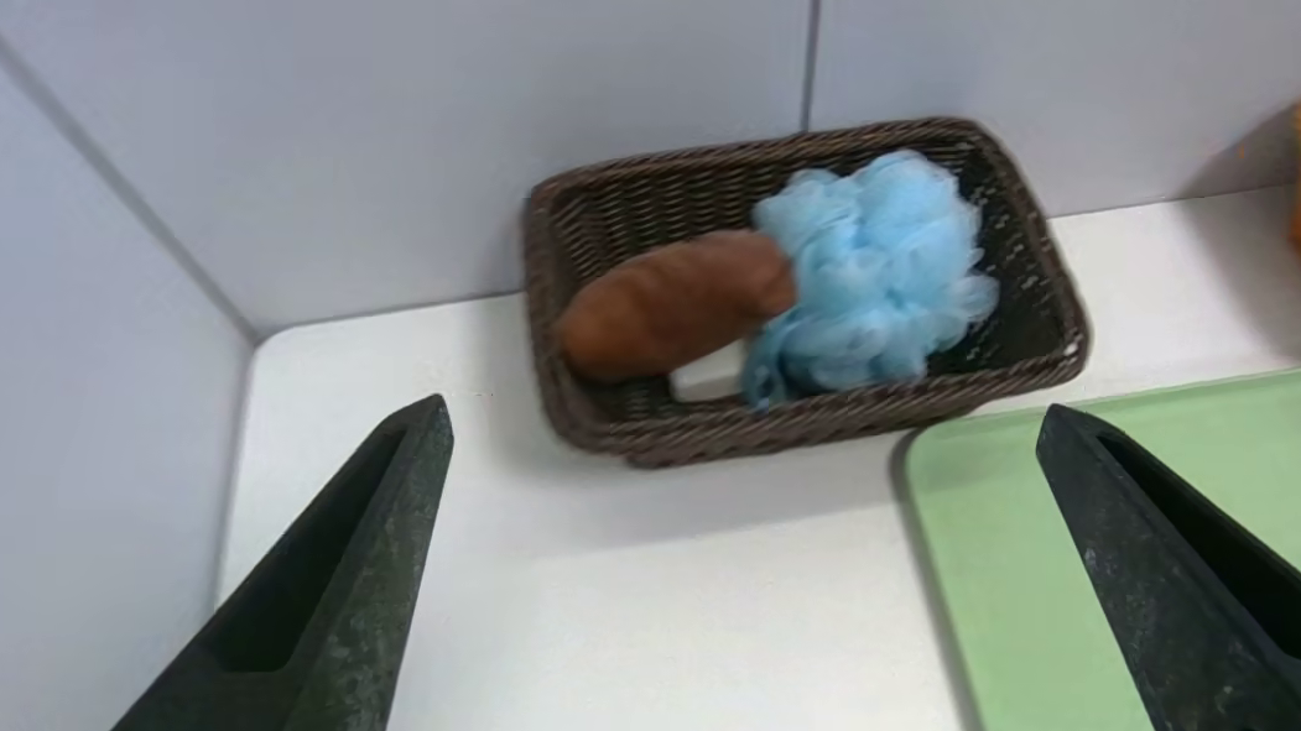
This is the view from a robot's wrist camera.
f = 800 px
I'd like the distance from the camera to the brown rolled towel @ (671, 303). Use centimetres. 43.2 cm
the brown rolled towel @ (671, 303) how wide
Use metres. 0.065 m
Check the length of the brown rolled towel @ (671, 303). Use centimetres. 13.3 cm
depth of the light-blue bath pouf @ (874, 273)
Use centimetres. 44.2 cm
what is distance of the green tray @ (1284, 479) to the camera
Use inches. 18.9 in
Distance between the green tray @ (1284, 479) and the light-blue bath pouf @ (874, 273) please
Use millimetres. 286 mm
